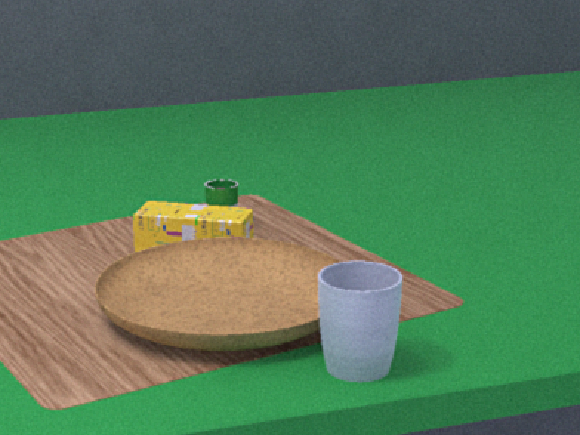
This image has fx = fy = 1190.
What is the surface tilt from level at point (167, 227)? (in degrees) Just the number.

90

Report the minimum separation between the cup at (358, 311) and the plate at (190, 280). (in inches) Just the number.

0.4

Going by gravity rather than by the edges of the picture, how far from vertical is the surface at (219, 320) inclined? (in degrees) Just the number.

90

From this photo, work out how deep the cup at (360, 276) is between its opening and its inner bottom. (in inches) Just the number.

2.5

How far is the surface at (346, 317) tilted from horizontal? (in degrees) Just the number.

88

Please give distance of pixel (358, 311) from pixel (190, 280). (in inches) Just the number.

9.2

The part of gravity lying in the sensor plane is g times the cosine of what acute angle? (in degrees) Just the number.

19

